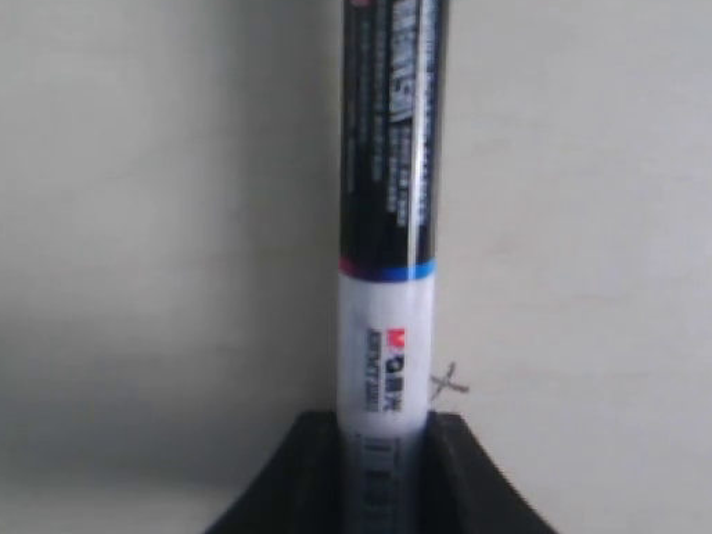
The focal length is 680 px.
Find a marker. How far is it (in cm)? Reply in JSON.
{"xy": [385, 298], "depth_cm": 10.0}
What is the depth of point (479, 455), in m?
0.100
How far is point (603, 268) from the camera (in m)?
0.123
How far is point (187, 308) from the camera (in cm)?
11.8
